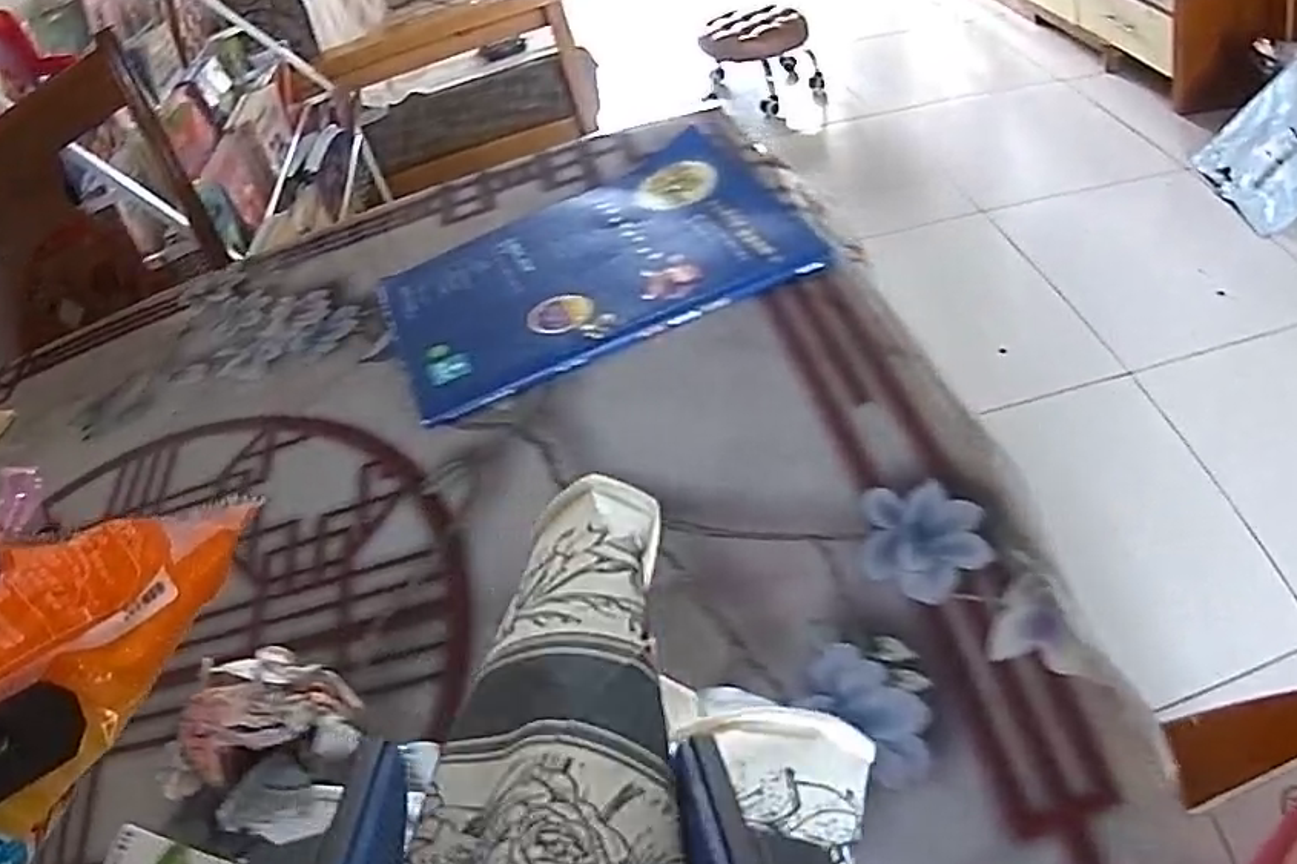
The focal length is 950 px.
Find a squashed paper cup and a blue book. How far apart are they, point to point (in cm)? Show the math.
Squashed paper cup: at (570, 746), depth: about 11.5 cm
Blue book: at (608, 286), depth: about 55.2 cm
Offset in the image plane: about 17.4 cm
Depth offset = 55.2 - 11.5 = 43.7 cm
Total distance = sqrt(offset in the image plane^2 + depth offset^2) = sqrt(17.4^2 + 43.7^2) = 47.0 cm
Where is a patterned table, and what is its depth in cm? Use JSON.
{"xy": [869, 424], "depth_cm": 42.5}
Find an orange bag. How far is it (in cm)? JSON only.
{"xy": [25, 623], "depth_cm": 18.3}
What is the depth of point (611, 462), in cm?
45.9
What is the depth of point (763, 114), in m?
2.358
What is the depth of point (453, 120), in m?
2.020
